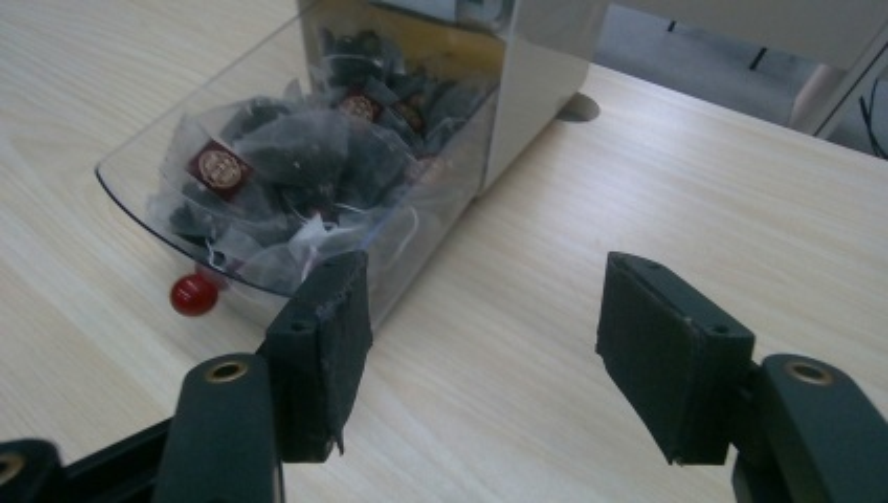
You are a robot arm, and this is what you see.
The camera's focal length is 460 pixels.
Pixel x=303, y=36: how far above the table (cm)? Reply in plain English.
Measured up from the table, pixel x=303, y=36 is at 7.3 cm.
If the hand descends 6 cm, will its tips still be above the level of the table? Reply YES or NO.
YES
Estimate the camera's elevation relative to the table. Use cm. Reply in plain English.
The camera is 18.6 cm above the table.
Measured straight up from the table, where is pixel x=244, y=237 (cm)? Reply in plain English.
Relative to the table, the height of pixel x=244, y=237 is 5.2 cm.
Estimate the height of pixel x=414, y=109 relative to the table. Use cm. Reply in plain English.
Measured up from the table, pixel x=414, y=109 is at 5.6 cm.
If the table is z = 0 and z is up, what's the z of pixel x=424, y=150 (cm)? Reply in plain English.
Relative to the table, the height of pixel x=424, y=150 is 4.9 cm.
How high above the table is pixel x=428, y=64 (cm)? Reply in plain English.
Relative to the table, the height of pixel x=428, y=64 is 7.0 cm.
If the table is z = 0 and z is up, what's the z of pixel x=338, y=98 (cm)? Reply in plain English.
Pixel x=338, y=98 is 6.5 cm above the table.
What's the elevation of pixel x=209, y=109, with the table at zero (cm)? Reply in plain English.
Pixel x=209, y=109 is 6.3 cm above the table.
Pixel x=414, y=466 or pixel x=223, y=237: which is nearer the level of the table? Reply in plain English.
The one that's lower is pixel x=414, y=466.
